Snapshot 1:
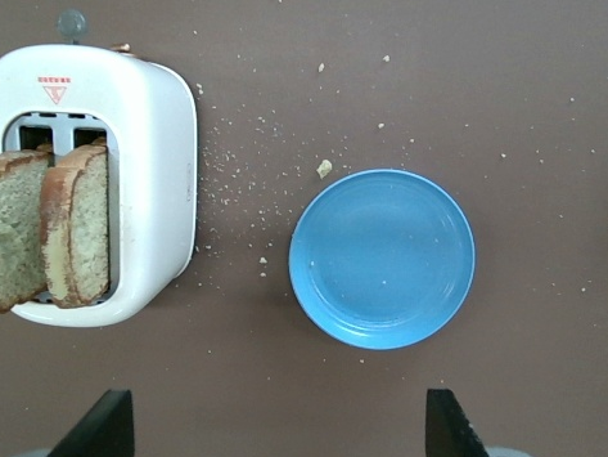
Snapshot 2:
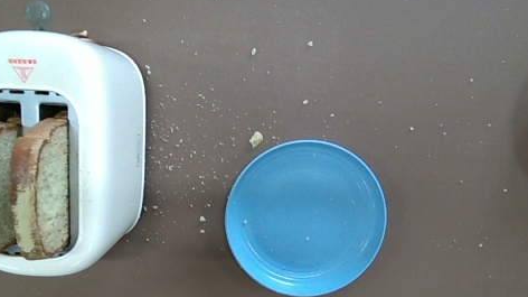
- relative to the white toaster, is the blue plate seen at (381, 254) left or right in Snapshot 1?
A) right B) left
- A
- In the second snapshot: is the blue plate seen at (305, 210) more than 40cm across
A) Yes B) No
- B
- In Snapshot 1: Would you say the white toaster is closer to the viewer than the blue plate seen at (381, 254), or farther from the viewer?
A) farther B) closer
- B
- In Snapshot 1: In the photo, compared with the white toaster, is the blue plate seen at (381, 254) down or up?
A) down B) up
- A
